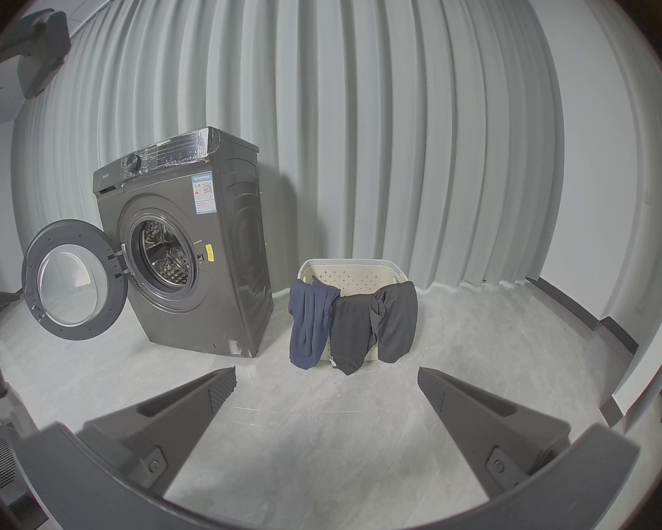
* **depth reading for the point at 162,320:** 25.5 inches.
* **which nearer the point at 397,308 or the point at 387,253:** The point at 397,308.
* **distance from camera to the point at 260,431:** 18.4 inches.
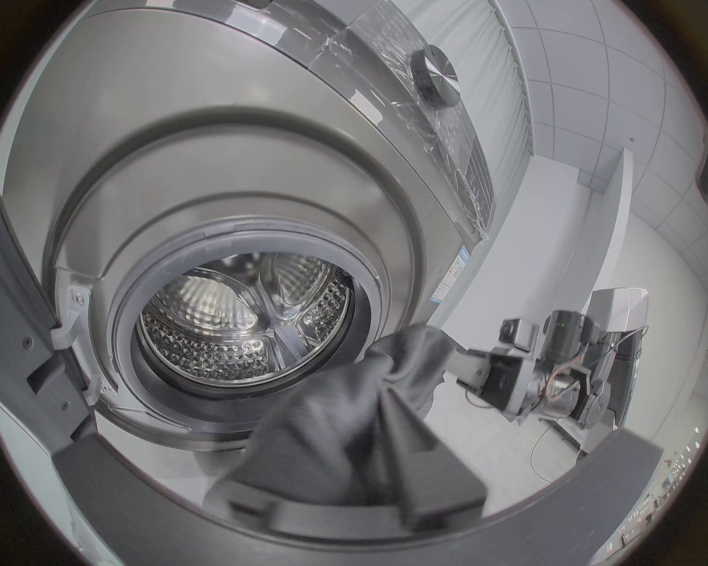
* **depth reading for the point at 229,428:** 8.3 inches.
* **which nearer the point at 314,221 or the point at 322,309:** The point at 314,221.
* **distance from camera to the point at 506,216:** 76.4 inches.
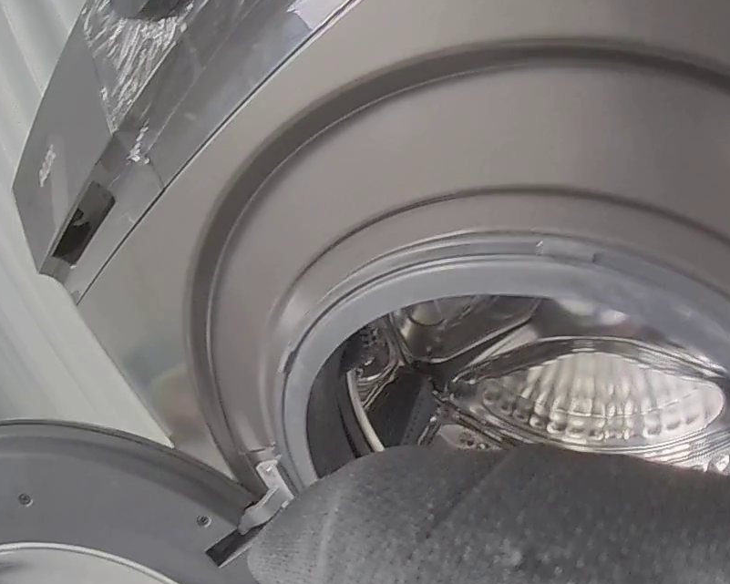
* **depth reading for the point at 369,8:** 5.9 inches.
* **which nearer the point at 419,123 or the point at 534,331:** The point at 419,123.
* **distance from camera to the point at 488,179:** 6.6 inches.
